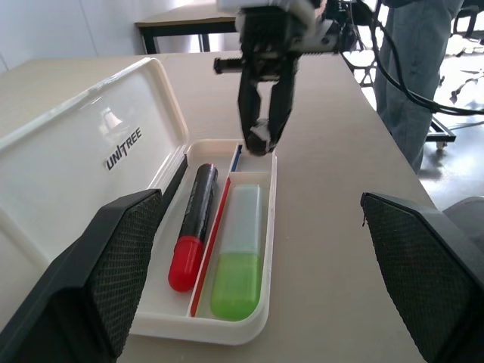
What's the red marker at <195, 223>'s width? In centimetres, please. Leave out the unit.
1.6

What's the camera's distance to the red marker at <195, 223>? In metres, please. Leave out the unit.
0.198

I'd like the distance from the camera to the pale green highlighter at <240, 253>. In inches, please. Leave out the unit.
7.0

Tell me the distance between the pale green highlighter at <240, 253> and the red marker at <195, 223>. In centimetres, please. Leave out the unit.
3.9

